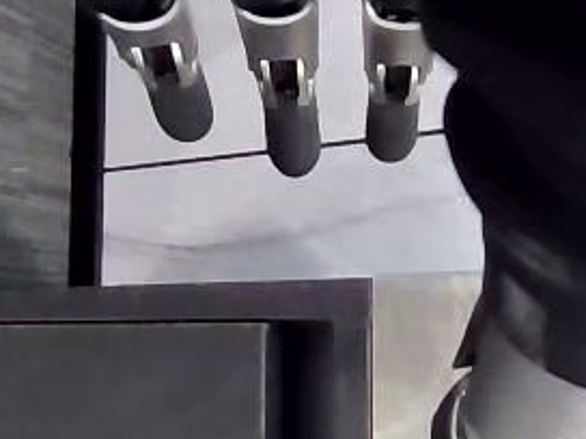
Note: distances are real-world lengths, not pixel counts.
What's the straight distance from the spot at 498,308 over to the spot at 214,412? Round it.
7 in
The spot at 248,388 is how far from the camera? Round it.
9 in
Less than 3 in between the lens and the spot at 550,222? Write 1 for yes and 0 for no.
1
